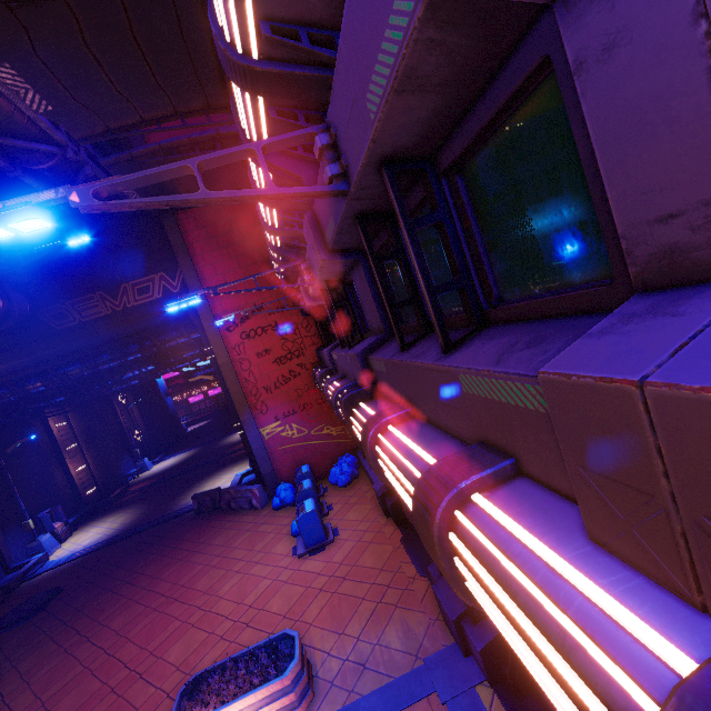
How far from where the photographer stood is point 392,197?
2812 millimetres

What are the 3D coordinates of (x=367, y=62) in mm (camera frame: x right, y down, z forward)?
(70, -1755, 2131)

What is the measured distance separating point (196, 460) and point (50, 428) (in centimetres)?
957

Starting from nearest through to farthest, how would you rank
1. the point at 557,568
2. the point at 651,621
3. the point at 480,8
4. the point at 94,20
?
the point at 651,621
the point at 557,568
the point at 480,8
the point at 94,20

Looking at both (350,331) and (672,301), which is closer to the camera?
(672,301)

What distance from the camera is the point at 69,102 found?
310 inches

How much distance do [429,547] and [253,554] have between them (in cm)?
1130

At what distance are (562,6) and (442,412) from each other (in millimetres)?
2506

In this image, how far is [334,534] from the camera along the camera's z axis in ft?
36.0

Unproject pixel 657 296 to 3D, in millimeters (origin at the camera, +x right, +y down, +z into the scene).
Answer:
(1167, -230, 1376)

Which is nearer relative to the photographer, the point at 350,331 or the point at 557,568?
the point at 557,568

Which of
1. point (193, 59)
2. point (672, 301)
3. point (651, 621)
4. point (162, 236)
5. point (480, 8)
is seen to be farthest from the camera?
point (162, 236)

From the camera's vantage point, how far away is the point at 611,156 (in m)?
1.40

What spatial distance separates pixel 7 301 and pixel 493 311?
60.3 feet

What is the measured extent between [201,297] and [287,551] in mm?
9963

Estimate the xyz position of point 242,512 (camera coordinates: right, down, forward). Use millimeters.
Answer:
(-4793, 6681, 15109)

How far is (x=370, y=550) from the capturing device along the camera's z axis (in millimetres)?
9633

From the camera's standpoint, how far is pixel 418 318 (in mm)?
4121

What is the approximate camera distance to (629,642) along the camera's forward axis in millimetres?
1081

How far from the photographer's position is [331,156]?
3254 mm

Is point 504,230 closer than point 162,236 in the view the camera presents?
Yes

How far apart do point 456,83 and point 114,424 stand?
37.4 metres

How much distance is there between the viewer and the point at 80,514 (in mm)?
21703
